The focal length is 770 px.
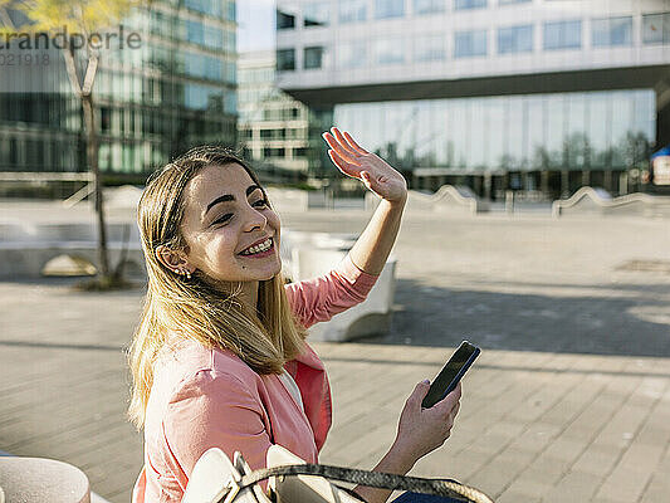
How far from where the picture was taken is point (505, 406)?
214 inches

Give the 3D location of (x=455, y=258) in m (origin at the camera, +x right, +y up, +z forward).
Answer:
(2.42, -0.14, 15.38)

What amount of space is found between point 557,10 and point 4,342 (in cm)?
4389

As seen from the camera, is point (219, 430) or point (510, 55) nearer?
point (219, 430)

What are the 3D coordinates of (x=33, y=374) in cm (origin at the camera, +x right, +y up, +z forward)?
(-245, -100, 623)

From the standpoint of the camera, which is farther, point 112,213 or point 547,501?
point 112,213

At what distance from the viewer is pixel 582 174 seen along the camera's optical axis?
49.5 metres

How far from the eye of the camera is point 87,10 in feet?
35.6

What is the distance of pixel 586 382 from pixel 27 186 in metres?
41.1

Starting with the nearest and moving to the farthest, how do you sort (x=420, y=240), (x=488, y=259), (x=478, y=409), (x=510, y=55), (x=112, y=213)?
(x=478, y=409), (x=488, y=259), (x=420, y=240), (x=112, y=213), (x=510, y=55)

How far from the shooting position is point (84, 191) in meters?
40.8

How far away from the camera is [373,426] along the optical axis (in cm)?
500

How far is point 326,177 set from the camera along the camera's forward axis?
5434 centimetres

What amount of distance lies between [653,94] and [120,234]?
1695 inches

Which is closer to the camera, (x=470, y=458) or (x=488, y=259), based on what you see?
(x=470, y=458)

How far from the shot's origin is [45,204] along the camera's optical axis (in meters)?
40.5

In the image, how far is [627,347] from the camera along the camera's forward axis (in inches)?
291

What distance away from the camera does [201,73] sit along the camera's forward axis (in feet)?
158

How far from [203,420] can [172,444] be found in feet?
0.27

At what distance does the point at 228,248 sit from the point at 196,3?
4614 cm

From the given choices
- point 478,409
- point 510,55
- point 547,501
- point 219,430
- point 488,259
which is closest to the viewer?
point 219,430

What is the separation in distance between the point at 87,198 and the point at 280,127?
20.0 metres

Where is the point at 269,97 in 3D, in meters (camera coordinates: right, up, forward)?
(-4.75, 11.19, 55.72)
